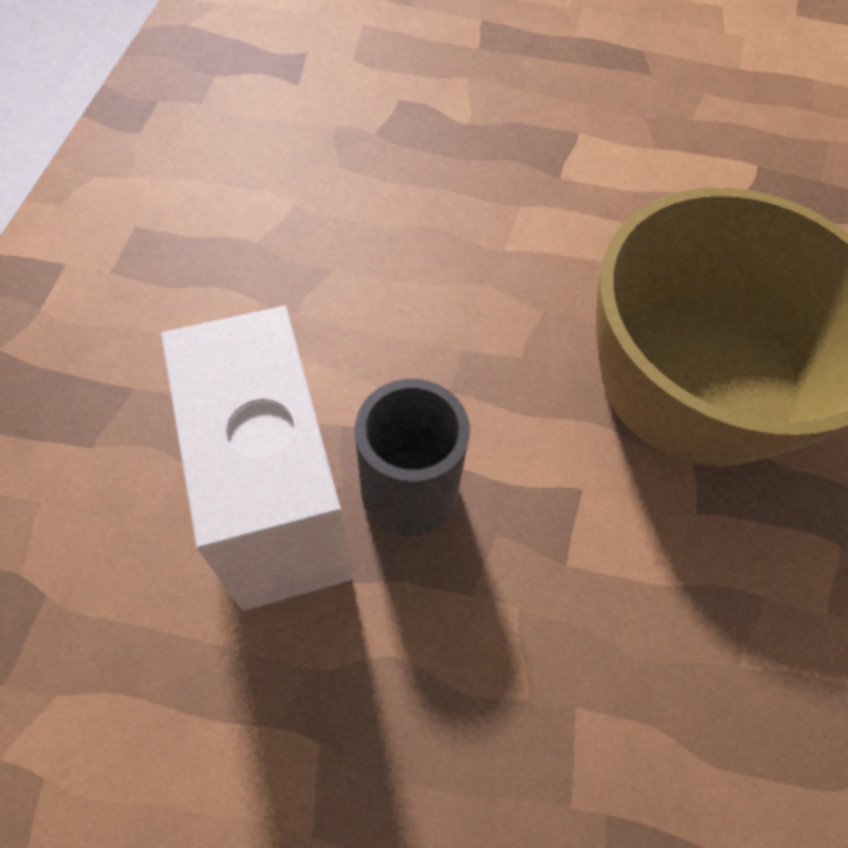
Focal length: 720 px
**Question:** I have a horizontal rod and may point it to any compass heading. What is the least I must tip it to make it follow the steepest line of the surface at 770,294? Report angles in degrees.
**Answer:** 73

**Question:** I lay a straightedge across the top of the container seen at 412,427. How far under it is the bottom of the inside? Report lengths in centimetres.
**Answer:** 5.1

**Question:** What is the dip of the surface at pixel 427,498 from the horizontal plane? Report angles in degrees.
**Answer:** 90

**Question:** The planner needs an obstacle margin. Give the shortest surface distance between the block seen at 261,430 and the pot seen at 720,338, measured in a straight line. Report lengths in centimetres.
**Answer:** 11.2

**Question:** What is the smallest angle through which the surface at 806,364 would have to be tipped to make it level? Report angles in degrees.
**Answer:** 72

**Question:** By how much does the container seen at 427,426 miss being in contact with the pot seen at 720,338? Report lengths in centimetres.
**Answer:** 6.2

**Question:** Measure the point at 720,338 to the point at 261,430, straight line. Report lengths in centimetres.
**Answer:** 21.3

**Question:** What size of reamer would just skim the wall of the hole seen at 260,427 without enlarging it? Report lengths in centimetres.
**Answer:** 2.1

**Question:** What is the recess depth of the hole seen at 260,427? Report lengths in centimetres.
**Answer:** 0.3

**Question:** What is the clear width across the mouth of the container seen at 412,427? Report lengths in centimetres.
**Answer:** 3.2

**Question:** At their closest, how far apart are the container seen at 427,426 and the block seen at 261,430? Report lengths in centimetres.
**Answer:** 1.1

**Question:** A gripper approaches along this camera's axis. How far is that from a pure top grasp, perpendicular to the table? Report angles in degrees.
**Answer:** 28

